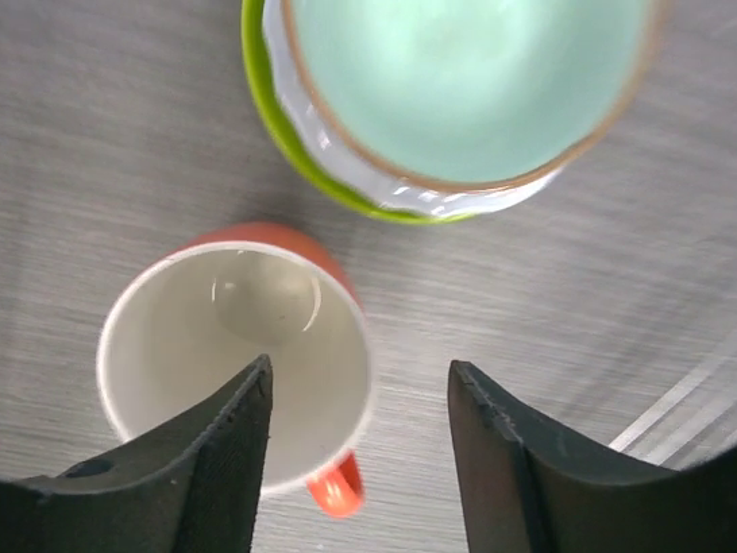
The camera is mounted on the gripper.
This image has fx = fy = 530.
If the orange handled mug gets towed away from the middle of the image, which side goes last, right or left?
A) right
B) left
A)

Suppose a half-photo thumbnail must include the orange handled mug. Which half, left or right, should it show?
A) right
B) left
B)

